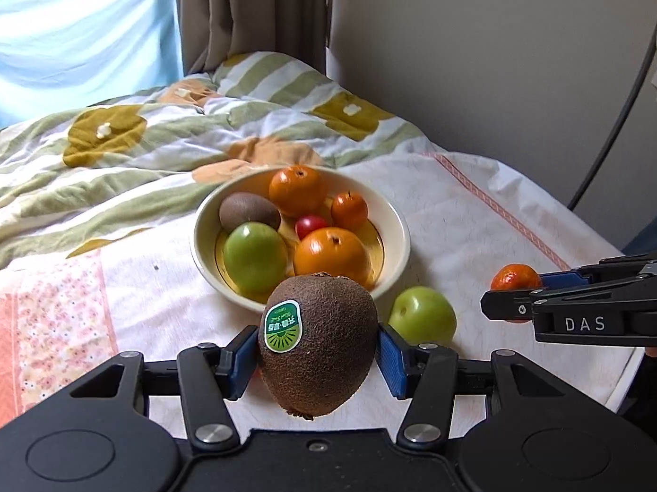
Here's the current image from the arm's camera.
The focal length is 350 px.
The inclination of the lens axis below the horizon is 45°.
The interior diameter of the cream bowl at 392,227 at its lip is 8 in.
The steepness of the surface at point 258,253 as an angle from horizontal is 44°.
